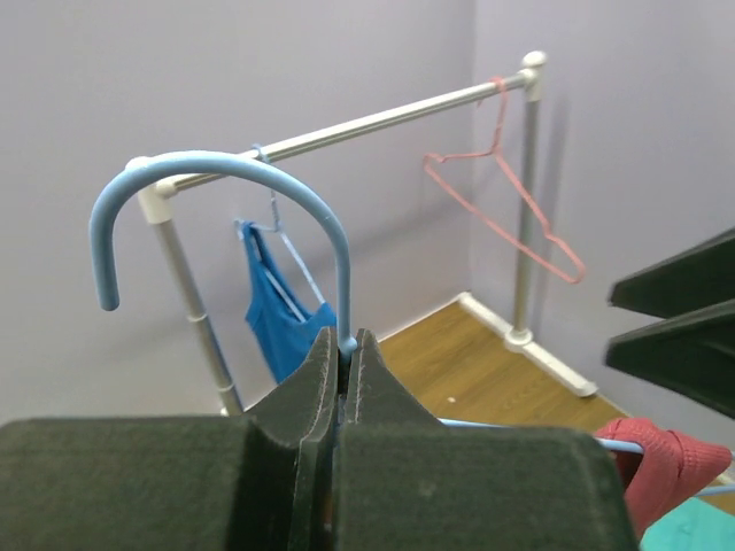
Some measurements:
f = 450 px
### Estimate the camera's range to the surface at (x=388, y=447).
about 32mm

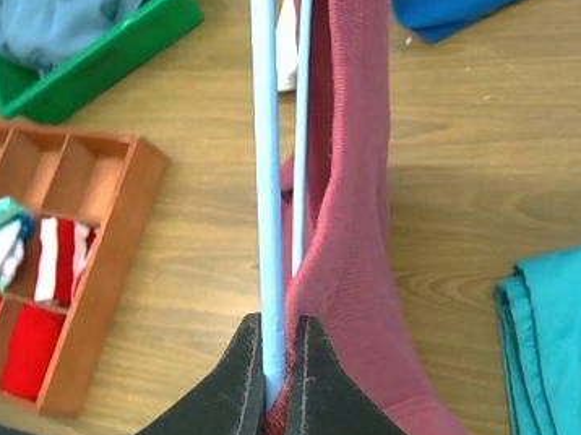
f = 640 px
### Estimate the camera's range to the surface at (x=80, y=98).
about 704mm

